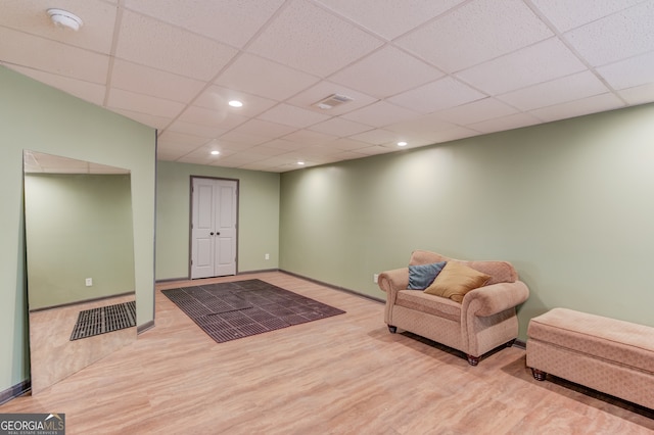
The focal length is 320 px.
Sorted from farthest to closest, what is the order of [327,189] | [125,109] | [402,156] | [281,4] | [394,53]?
1. [327,189]
2. [402,156]
3. [125,109]
4. [394,53]
5. [281,4]

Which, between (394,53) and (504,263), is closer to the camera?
(394,53)

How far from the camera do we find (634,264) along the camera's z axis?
2.85 meters

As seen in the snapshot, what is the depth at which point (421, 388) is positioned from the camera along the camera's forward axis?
2.62 meters

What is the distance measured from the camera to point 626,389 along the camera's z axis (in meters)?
2.32

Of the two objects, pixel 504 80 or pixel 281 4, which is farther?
pixel 504 80

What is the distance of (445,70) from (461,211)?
7.67 ft

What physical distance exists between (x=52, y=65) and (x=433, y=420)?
3.58m

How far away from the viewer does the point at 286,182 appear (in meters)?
7.56

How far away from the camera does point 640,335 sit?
2.47 meters

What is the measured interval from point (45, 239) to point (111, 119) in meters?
1.31

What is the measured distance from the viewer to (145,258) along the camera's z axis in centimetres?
374

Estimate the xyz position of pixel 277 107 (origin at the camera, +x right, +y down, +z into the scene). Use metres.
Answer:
(-0.47, -1.04, 3.05)

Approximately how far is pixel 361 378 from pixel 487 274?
1.85 m

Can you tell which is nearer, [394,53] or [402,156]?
[394,53]

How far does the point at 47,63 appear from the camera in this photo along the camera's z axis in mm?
2193

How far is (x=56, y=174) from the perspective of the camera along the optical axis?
2.72 m

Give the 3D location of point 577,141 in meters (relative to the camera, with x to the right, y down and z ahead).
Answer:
(2.48, -0.75, 3.18)

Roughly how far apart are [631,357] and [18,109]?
15.7 ft

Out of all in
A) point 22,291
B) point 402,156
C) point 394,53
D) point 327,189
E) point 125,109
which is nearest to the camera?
point 394,53

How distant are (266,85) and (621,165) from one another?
127 inches

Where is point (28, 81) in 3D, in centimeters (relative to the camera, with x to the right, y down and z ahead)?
(-224, -102, 242)

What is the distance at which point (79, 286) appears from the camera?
295 centimetres
